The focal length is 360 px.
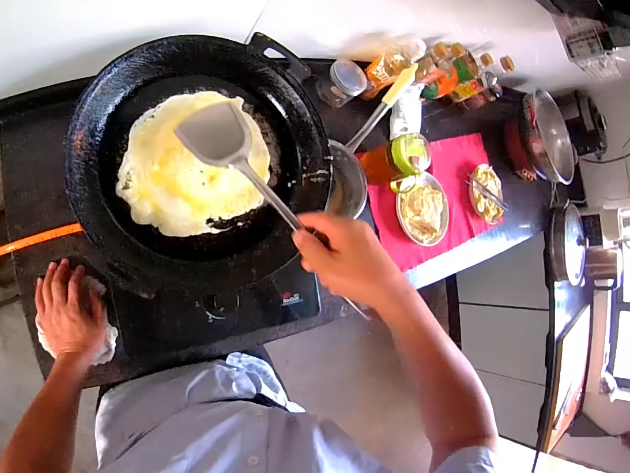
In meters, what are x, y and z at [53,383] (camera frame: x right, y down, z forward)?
(-0.345, 0.205, 0.355)

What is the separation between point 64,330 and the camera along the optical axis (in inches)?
17.15

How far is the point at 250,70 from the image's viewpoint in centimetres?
49.1

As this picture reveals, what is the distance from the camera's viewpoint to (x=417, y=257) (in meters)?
0.838

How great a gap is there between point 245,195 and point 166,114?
0.540 feet

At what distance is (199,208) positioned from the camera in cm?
45.8

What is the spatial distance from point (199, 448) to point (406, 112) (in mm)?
774

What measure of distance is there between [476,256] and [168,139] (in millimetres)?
860

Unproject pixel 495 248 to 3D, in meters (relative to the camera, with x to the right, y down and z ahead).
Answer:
(0.570, 0.029, 1.005)

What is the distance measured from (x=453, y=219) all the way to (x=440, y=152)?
182 millimetres

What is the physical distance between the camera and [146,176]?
43.1cm

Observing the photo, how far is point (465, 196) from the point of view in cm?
93.8

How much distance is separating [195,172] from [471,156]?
0.834m

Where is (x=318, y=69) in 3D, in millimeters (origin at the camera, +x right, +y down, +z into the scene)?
(24, -375, 742)

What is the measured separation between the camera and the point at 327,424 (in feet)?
1.179

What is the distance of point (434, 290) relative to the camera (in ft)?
6.051

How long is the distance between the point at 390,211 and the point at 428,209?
9.8cm

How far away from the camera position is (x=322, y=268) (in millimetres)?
379
